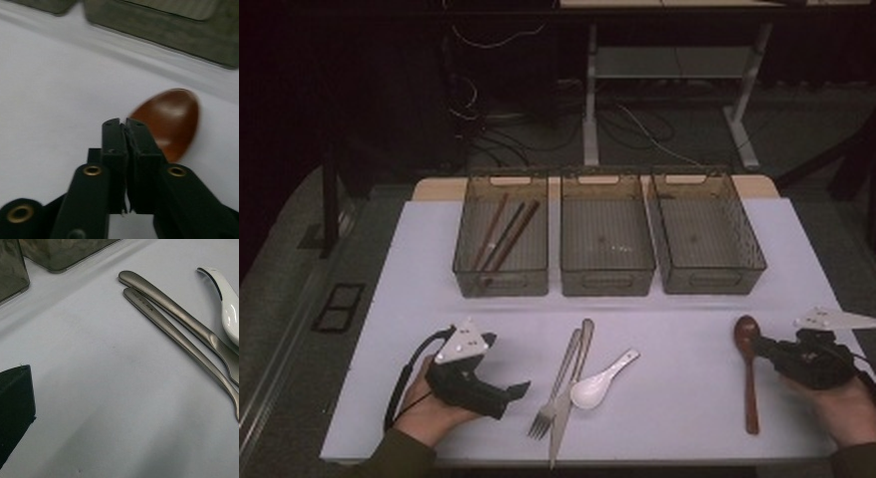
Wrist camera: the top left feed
Please tell me the depth of the brown wooden spoon at (167, 120) as seen from the camera. Answer in centimeters. Return JSON. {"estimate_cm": 13}
Estimate, in the real 3D scene, the distance from point (101, 65) to the brown wooden spoon at (167, 120). Answer in centimeters. Return JSON. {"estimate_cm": 8}
Roughly how far is point (204, 86) from point (132, 54) in the actual scene? Answer in centimeters. Return JSON. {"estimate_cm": 6}
How far is point (14, 180) from me, looking through this camera? Answer in centimeters. Return JSON. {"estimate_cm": 13}
Camera distance of point (101, 65)? Answer in centimeters. Return JSON. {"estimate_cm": 18}
